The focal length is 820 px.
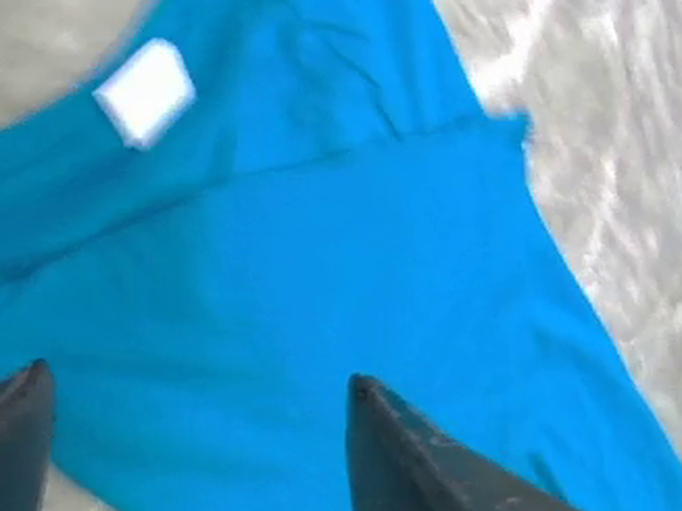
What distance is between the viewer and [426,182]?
343 mm

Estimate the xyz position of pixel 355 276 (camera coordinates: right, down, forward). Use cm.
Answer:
(0.5, 0.8, 31.9)

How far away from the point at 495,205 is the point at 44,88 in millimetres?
220

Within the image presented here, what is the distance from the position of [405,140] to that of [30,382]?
22.5 cm

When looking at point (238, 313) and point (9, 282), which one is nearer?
point (9, 282)

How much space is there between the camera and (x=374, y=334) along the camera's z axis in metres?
0.331

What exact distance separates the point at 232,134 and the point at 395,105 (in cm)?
8.2

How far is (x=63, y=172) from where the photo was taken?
0.224m

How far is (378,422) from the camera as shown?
12.0 centimetres

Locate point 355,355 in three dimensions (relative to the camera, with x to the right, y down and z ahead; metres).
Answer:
(0.005, 0.040, 0.324)

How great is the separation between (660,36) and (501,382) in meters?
0.228

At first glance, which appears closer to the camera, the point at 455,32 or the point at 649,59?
the point at 455,32

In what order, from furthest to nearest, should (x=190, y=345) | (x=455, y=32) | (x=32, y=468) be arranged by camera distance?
(x=455, y=32) → (x=190, y=345) → (x=32, y=468)

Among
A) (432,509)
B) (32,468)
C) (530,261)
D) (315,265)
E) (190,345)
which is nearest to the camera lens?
(432,509)

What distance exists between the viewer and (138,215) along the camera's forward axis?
24.2 cm

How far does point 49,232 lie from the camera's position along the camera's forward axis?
221mm

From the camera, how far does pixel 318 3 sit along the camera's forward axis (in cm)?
28.7

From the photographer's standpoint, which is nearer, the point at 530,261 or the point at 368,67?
the point at 368,67

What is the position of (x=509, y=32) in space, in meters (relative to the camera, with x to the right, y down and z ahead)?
(0.075, -0.100, 0.385)

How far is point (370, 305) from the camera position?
0.327 m

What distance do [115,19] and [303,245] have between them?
0.337 feet

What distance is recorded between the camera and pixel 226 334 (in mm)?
273
